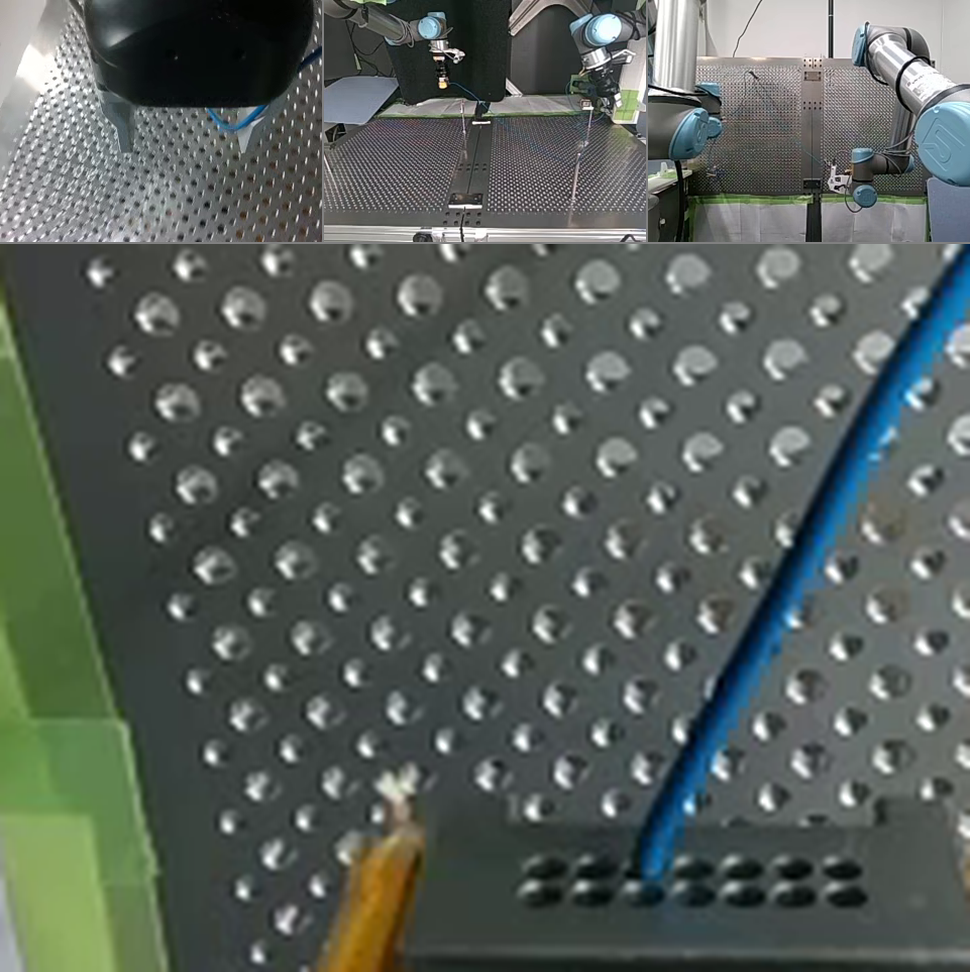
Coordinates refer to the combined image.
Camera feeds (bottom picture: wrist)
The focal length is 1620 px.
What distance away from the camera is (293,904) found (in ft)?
1.434

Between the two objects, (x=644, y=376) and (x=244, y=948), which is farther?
(x=244, y=948)

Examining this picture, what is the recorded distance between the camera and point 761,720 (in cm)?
39.1

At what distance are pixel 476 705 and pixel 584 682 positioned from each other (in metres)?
0.029

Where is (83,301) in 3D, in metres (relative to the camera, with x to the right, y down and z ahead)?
(-0.089, -0.069, 0.381)

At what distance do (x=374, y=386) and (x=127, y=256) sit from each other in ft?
0.198

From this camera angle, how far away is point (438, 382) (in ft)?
1.233

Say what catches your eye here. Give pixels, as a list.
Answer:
- blue cable (870, 435)

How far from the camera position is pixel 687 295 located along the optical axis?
0.355 meters

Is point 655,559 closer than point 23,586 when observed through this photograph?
Yes

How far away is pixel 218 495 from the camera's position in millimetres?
393

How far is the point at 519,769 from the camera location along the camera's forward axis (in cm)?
40.8

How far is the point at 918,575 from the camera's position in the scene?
37.0cm

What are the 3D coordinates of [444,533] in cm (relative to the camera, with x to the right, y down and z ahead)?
(-0.9, -1.8, 38.7)

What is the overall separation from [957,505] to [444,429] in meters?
0.119

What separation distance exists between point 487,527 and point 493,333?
0.150 feet

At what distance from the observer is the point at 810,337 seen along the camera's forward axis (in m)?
0.354

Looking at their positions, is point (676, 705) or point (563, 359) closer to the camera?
point (563, 359)
